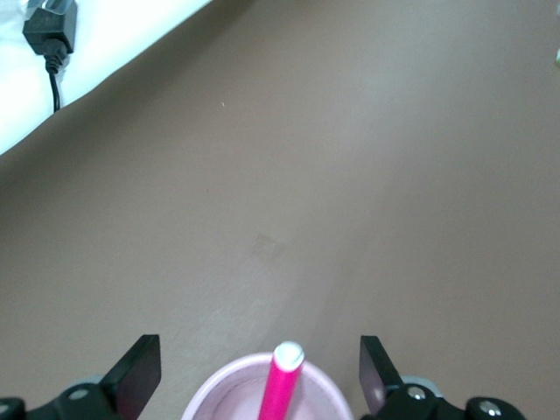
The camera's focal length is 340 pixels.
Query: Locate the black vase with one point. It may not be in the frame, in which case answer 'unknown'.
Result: unknown
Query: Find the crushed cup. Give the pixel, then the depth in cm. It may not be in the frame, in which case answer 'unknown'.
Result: unknown
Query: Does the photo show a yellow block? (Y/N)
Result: N.
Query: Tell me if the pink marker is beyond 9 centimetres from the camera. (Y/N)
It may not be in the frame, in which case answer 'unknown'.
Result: Y.
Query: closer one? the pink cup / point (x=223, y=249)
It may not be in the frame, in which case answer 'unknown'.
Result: The pink cup.
